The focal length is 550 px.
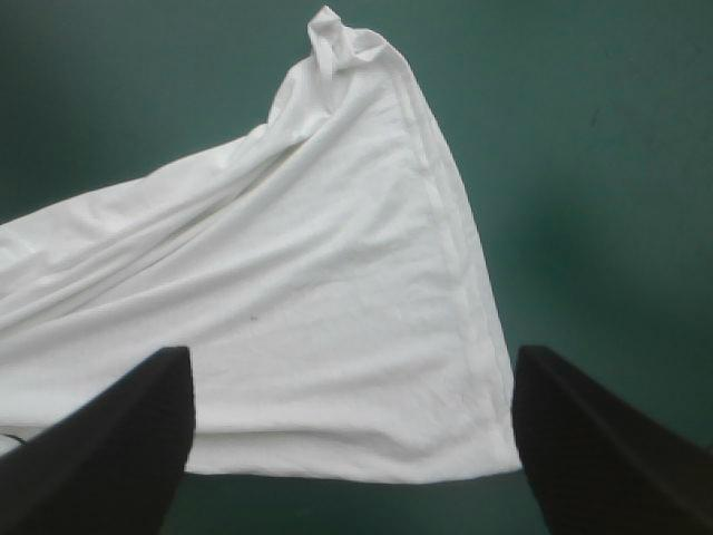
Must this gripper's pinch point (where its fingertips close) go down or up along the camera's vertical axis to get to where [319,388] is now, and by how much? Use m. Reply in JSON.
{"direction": "down", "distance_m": 0.066}

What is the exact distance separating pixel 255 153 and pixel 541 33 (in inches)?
10.28

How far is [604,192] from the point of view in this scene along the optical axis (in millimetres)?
416

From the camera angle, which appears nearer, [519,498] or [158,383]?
[158,383]

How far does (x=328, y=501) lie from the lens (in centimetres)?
34.5

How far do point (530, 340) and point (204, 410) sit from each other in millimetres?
223

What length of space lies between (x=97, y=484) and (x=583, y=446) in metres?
0.07

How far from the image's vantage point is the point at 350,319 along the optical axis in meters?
0.38

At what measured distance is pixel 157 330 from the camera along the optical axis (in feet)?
1.25

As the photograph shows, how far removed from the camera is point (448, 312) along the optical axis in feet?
1.26

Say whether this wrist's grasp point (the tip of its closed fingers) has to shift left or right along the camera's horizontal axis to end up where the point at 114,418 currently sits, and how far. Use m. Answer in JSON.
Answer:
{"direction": "left", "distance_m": 0.038}

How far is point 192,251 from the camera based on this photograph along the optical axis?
39.4 cm

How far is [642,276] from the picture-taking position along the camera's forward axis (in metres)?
0.39

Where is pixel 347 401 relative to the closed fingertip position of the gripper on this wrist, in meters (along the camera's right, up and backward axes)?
(-0.005, -0.074, -0.238)

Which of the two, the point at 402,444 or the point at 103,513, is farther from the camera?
the point at 402,444

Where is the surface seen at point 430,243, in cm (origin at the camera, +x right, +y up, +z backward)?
(5.7, -0.3, -40.2)

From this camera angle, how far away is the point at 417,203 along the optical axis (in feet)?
1.36

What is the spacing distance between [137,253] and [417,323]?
20.5cm

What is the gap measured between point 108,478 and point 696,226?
0.43m

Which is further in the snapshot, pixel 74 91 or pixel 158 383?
pixel 74 91

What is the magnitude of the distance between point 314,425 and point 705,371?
0.26 meters

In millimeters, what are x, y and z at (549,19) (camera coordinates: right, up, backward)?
(167, 186, -469)

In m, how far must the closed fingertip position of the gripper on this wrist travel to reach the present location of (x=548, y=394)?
0.04

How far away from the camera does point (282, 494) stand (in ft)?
1.14

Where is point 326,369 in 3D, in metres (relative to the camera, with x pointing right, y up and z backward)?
(-0.017, -0.086, -0.365)
